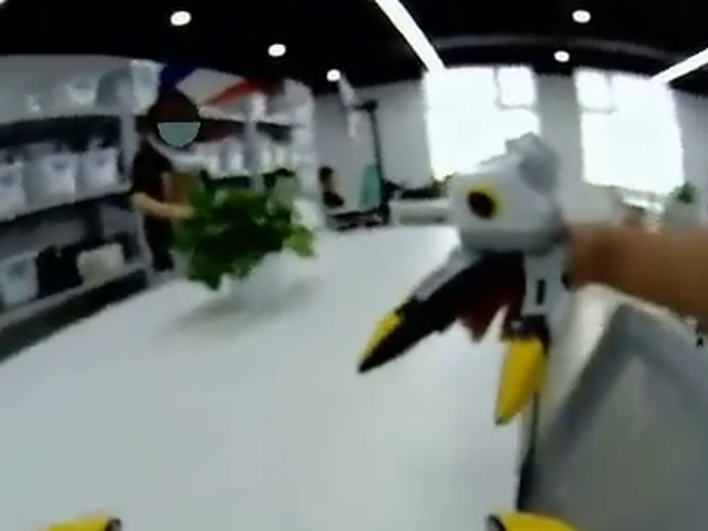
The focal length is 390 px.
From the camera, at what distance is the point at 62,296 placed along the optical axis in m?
1.793

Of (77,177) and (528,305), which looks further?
(77,177)

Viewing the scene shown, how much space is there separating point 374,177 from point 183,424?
2.012m

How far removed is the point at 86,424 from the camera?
18.04 inches

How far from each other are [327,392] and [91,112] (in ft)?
7.681

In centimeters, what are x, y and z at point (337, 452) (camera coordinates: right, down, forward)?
(-1.5, 20.1, 39.5)

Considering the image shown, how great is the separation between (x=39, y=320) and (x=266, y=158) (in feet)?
8.369

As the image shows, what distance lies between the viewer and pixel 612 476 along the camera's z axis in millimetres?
235

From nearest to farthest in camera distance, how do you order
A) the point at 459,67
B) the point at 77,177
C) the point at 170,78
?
the point at 77,177 < the point at 170,78 < the point at 459,67

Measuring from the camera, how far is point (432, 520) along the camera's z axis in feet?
0.948

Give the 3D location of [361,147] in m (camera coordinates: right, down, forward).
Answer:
(0.129, -1.563, 5.084)

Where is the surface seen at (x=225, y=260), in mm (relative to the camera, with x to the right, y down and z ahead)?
(-290, -15, 872)

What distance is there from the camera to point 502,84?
4.544 meters

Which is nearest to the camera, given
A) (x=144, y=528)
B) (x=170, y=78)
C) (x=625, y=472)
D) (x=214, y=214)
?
(x=625, y=472)

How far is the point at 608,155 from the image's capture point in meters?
4.165

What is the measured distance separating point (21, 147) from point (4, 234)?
605 millimetres

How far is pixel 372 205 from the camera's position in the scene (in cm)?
231.7

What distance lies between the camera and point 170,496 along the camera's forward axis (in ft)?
1.071

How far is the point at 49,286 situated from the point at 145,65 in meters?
1.723

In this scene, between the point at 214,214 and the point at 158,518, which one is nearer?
the point at 158,518

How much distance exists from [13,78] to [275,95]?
8.920 feet

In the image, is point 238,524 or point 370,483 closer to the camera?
point 238,524

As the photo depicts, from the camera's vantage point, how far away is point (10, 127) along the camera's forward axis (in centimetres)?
149.8
